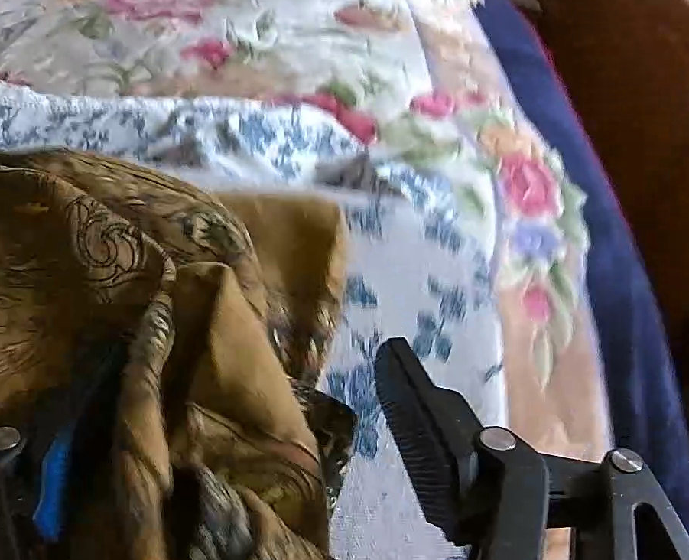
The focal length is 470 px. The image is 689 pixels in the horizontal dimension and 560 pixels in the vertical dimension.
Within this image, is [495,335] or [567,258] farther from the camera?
[567,258]

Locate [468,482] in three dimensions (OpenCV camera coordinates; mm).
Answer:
(23, 36, 77)

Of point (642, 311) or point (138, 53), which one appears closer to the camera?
point (642, 311)

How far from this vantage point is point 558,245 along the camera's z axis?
617mm

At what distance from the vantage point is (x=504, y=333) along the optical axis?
53.9 cm

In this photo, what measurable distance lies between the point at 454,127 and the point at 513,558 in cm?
72.2

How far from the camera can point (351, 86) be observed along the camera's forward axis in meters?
0.721

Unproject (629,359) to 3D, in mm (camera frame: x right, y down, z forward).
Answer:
(386, 115, 543)

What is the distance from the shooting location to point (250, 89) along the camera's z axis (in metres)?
0.673

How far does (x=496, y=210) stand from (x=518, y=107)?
0.951ft

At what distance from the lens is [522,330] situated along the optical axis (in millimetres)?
543

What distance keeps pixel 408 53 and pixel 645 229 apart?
0.816 metres

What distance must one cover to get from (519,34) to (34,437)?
1173 mm

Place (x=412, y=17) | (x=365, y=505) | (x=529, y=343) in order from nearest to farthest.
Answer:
(x=365, y=505), (x=529, y=343), (x=412, y=17)

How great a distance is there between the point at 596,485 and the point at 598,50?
1.589 metres

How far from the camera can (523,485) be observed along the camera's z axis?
0.070m

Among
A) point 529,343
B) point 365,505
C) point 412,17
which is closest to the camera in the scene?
point 365,505

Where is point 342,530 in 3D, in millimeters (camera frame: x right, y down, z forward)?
(4, 102, 174)

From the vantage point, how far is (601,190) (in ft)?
2.359

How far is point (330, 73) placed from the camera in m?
0.733

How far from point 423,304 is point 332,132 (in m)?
0.432

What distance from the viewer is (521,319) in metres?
0.551

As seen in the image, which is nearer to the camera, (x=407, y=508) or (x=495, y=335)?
(x=407, y=508)
